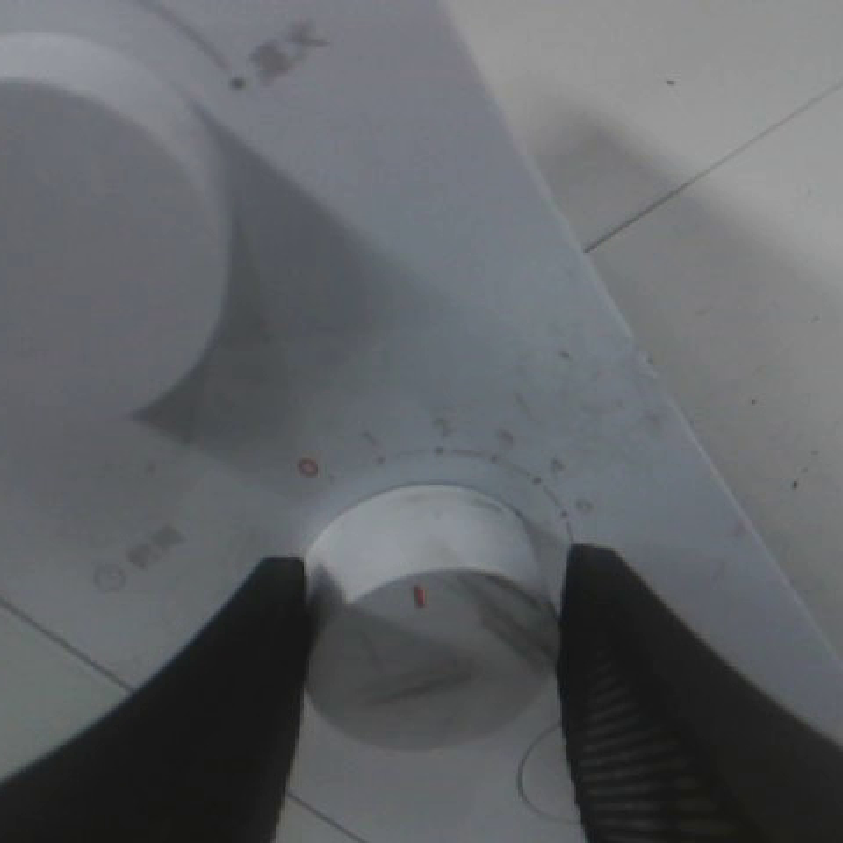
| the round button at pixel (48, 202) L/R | left |
